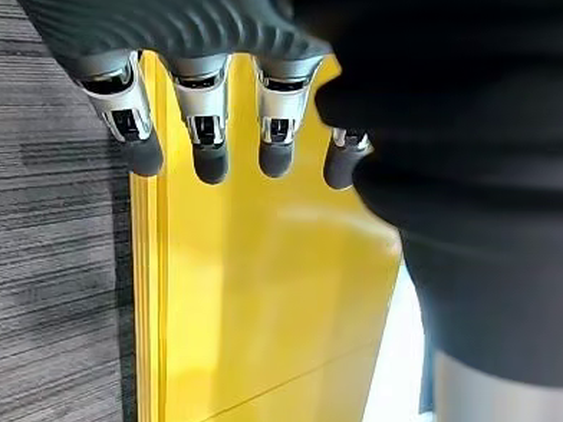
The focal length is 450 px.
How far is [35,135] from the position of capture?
1.750 feet

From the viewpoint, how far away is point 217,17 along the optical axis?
8.2 cm

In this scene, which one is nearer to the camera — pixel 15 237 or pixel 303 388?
pixel 15 237

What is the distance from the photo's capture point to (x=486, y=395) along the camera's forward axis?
0.064 meters

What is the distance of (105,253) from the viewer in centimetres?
63.1

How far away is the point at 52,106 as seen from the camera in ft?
1.769

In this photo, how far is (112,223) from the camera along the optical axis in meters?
0.627

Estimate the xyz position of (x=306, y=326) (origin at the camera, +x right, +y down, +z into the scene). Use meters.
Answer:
(0.037, 0.169, 0.646)

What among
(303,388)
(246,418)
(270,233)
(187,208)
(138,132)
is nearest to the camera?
(138,132)

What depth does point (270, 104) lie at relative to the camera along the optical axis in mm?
157

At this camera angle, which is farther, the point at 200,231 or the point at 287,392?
the point at 287,392

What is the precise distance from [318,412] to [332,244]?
1.048 feet

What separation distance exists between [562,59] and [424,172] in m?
0.018

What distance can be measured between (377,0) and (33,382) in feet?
2.324

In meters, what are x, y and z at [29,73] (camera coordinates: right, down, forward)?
(-0.289, -0.156, 0.515)

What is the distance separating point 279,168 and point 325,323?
1.721ft

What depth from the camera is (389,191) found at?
6.5cm

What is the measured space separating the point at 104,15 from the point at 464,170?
6.6cm

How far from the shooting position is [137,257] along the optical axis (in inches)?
18.16

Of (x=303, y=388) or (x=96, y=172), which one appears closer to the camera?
(x=96, y=172)

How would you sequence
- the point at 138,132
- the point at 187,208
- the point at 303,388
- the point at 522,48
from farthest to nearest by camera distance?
the point at 303,388 > the point at 187,208 > the point at 138,132 > the point at 522,48

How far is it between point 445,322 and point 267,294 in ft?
1.671

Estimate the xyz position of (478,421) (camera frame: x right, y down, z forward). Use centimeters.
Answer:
(2.9, 3.1, 6.6)
